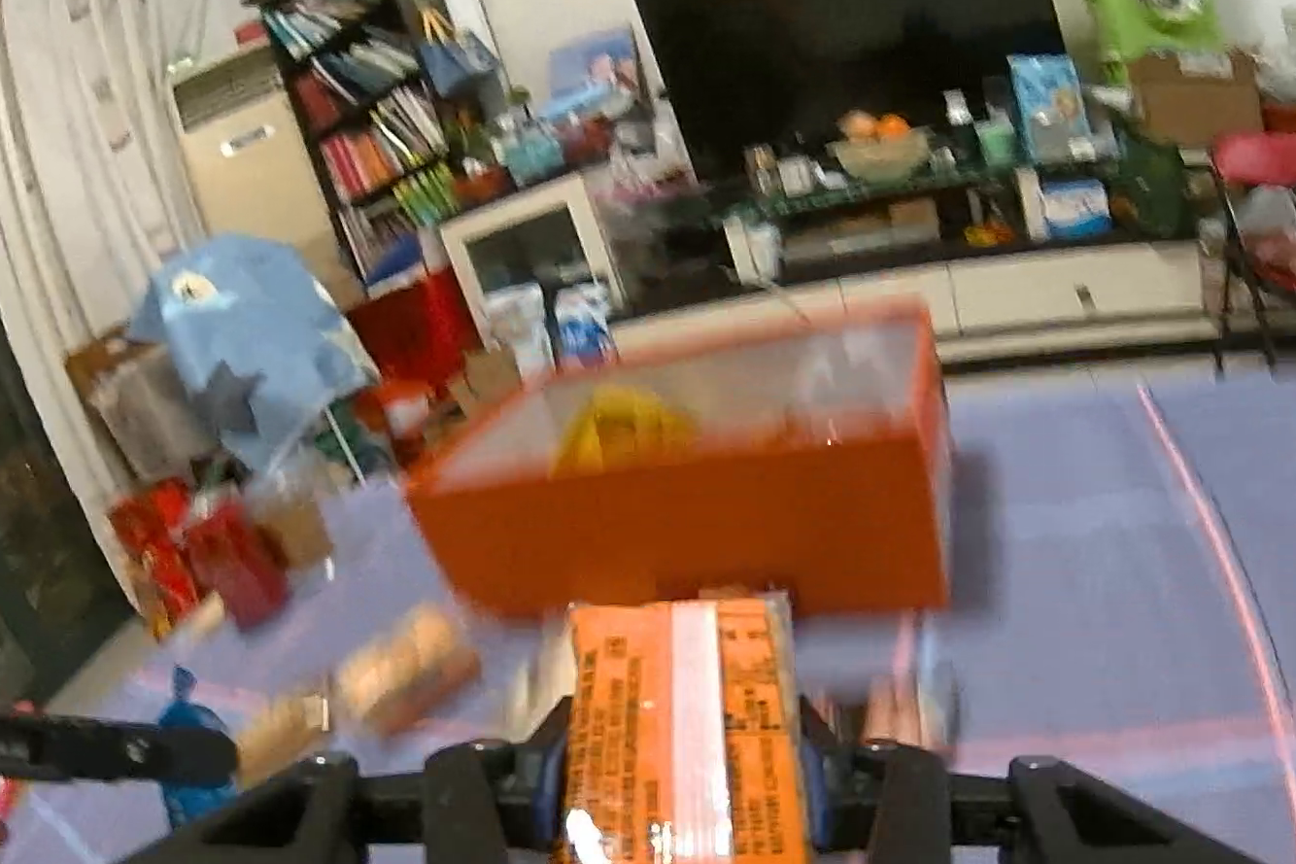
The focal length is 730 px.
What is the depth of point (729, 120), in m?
1.607
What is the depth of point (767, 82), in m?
1.513
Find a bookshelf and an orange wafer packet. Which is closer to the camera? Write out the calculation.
Bookshelf: pixel (371, 120), depth ≈ 189.1 cm
Orange wafer packet: pixel (684, 800), depth ≈ 10.2 cm
Compare the depths: 10.2 < 189.1
Closer: orange wafer packet
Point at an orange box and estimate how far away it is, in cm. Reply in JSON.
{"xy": [835, 519], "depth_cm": 30.4}
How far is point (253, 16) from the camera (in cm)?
176.3
